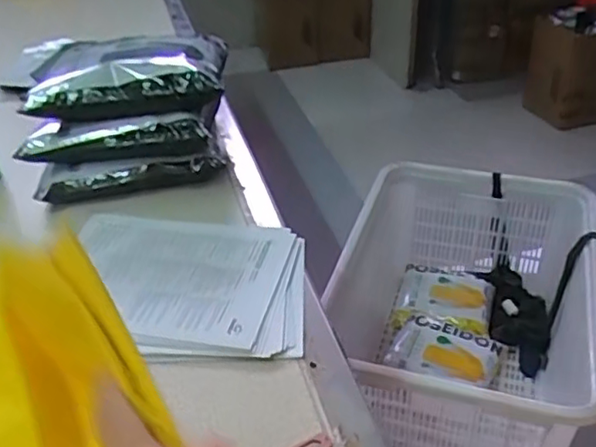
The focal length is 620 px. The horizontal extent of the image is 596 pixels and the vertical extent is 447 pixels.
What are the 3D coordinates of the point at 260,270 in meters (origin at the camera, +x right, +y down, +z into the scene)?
(-0.047, 0.059, 0.776)

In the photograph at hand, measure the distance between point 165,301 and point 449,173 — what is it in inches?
55.32

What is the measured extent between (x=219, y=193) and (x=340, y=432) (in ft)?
1.568

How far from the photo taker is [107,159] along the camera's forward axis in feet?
3.029

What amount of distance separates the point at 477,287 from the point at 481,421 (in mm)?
720

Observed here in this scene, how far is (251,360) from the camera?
65.6cm

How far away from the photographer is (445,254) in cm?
220.3

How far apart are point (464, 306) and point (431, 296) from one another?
0.365 feet

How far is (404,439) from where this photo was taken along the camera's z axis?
1.426m

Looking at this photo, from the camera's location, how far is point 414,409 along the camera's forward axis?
53.13 inches

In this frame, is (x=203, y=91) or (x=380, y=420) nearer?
(x=203, y=91)

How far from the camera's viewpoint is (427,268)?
7.046 feet

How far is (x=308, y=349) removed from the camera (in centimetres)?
67.3

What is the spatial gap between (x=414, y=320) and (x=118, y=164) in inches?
48.00

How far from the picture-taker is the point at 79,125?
910 mm

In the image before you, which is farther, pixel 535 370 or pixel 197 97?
pixel 535 370

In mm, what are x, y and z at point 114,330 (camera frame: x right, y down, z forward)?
(-101, 59, 338)

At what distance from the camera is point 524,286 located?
2154 mm

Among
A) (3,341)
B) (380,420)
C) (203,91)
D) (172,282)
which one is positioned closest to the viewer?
(3,341)

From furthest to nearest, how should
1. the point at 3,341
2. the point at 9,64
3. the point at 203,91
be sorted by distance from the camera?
the point at 9,64 → the point at 203,91 → the point at 3,341

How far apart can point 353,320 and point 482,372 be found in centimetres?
40.7

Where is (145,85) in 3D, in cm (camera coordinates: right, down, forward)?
(-21.7, -19.6, 87.7)
